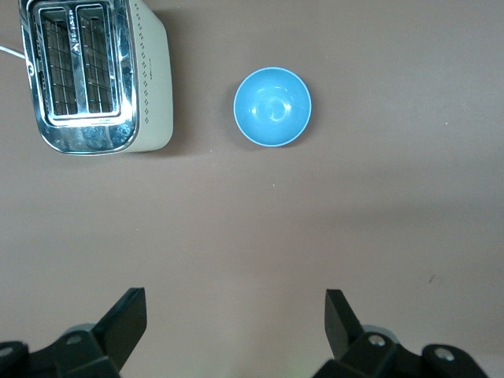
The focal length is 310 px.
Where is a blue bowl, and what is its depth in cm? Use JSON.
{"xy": [272, 98], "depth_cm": 56.1}
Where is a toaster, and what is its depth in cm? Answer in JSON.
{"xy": [97, 55], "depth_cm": 44.1}
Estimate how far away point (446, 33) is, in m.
0.538
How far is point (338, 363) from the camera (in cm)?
8.8
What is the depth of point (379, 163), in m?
0.581
